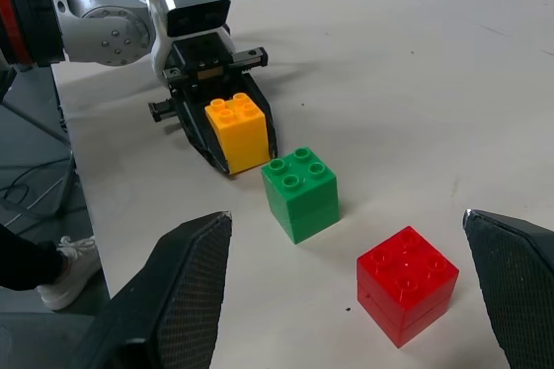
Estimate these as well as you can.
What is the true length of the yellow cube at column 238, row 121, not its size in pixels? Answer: ~46 millimeters
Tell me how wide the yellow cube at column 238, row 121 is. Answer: ~31 millimeters
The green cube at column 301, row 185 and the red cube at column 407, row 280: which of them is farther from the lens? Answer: the green cube
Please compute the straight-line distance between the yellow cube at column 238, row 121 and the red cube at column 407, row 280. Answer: ~142 millimeters
